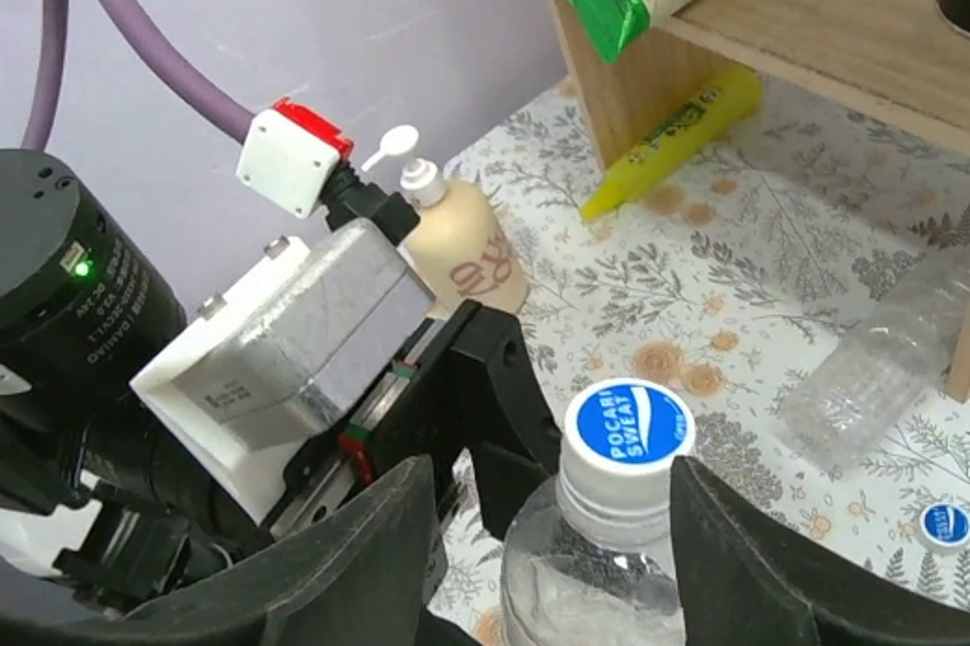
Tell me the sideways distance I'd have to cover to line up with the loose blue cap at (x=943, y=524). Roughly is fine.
Right by 24 cm.
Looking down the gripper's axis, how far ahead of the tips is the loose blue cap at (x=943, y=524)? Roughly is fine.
14 cm.
